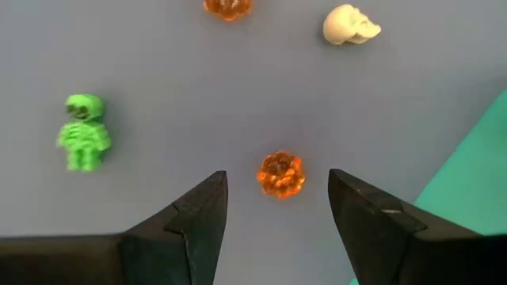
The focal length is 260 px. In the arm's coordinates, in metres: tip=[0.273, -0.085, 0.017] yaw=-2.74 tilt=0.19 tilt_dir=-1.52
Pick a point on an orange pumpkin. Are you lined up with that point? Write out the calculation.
Orange pumpkin: pixel (281, 174)
Where the gripper would land: (270, 171)
Gap right in the image ≈ 0.005 m
Gap up in the image ≈ -0.001 m
Image right, in the arm's axes = (cos(yaw), sin(yaw)) = (cos(-2.74), sin(-2.74)) = (-0.920, -0.391)
Image up, in the arm's axes = (-sin(yaw), cos(yaw)) = (0.391, -0.920)
Move = gap right × image right + gap up × image up = 0.005 × (-0.920, -0.391) + (-0.001) × (0.391, -0.920) = (-0.005, -0.001) m
Goal = tip + move = (0.273, -0.085) + (-0.005, -0.001) = (0.268, -0.086) m
Length of the move = √((-0.005)² + (-0.001)²) = 0.005 m
Lined up (within 0.02 m)? 0.005 < 0.02, so yes
